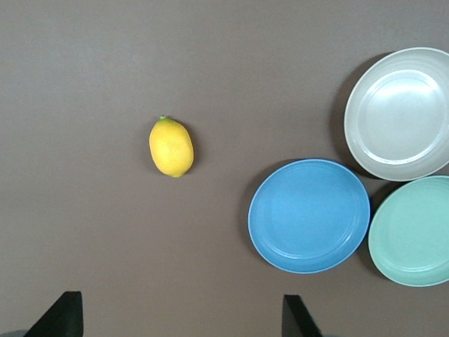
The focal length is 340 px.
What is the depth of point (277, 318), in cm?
63.0
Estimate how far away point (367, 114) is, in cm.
52.1
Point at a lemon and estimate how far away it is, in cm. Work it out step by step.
Pixel: (171, 147)
Edges: (165, 116), (177, 176)
Apparent span = √((177 − 165)² + (176 − 116)²) = 61 px
True span ≈ 9.2 cm
Distance from the camera = focal length × true span ÷ apparent span = 340 × 9.2 ÷ 61 = 51.3 cm
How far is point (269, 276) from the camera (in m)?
0.607
